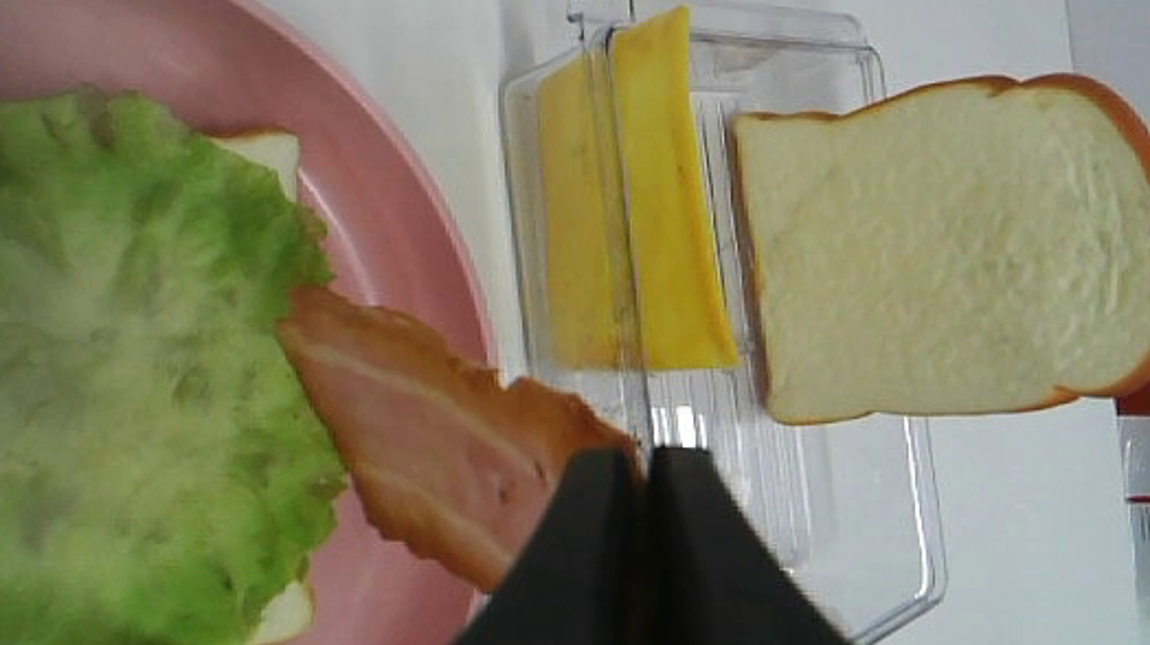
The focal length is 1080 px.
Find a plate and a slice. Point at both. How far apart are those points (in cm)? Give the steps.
Plate: pixel (49, 3), depth: about 21.5 cm
Slice: pixel (971, 255), depth: about 33.0 cm
Gap in the image plane: about 22.3 cm
Depth gap = 33.0 - 21.5 = 11.5 cm
Straight-line distance = sqrt(gap in the image plane^2 + depth gap^2) = sqrt(22.3^2 + 11.5^2) = 25.1 cm
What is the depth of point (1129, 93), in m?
0.591
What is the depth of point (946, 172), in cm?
33.3
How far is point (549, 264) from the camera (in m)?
0.309
